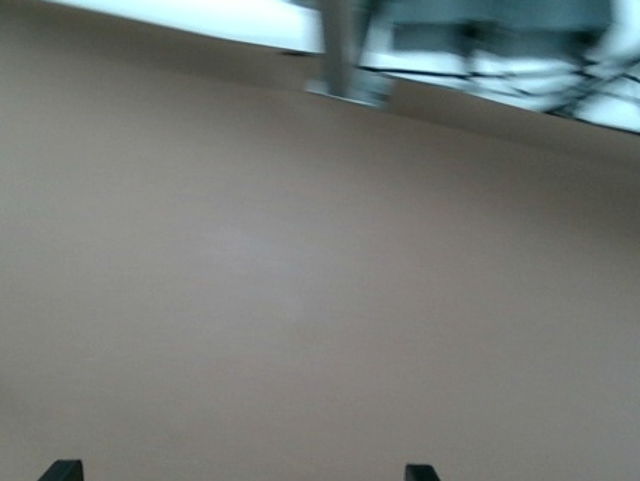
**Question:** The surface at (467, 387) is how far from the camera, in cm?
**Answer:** Maybe 56.3 centimetres.

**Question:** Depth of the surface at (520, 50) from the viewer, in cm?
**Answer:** 61.8 centimetres.

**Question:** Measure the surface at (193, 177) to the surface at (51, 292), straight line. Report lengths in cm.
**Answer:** Best guess: 21.6 centimetres.

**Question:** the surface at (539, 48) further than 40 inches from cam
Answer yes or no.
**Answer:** no

